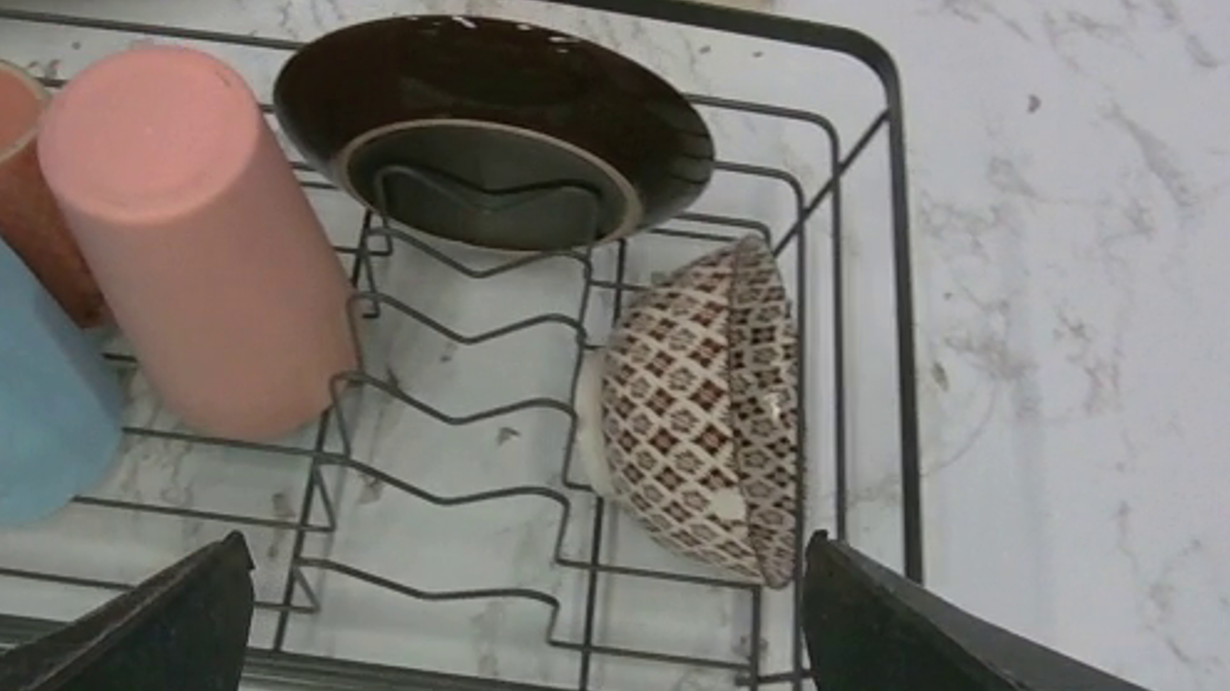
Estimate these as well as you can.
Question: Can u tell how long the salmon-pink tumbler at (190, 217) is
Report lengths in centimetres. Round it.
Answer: About 14 cm

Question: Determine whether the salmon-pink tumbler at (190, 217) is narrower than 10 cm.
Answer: Yes

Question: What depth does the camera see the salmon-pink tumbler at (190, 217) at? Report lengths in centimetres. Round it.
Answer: About 26 cm

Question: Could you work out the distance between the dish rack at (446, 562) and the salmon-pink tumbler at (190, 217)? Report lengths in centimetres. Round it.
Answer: About 17 cm

